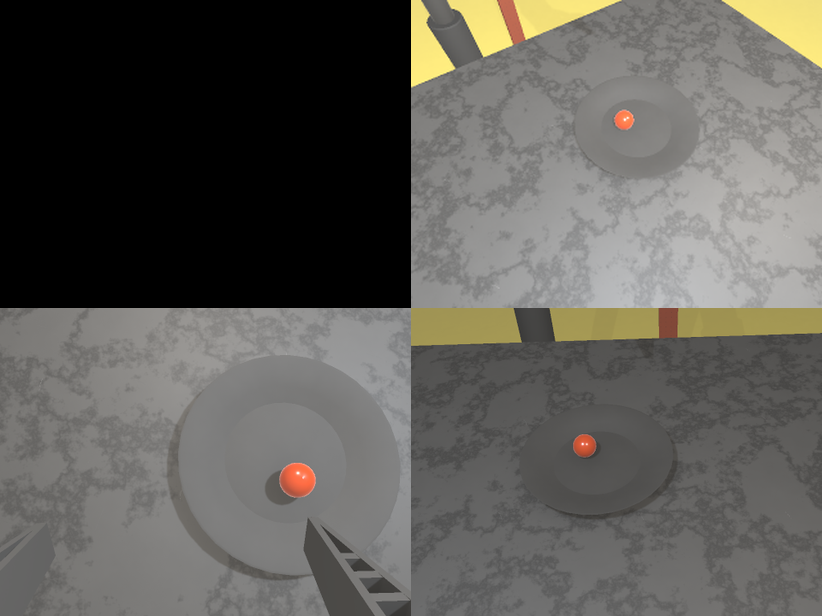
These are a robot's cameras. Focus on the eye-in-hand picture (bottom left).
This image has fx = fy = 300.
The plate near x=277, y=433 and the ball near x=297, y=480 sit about 7.5 cm from each other.
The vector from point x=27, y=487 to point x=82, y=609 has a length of 15.3 cm.
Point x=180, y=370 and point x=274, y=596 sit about 29.6 cm from each other.
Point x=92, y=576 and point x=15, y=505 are 12.1 cm apart.
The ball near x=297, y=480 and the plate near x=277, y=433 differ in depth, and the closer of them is the ball.
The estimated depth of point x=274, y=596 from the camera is 34.4 cm.
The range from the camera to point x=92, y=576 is 34.4 cm.
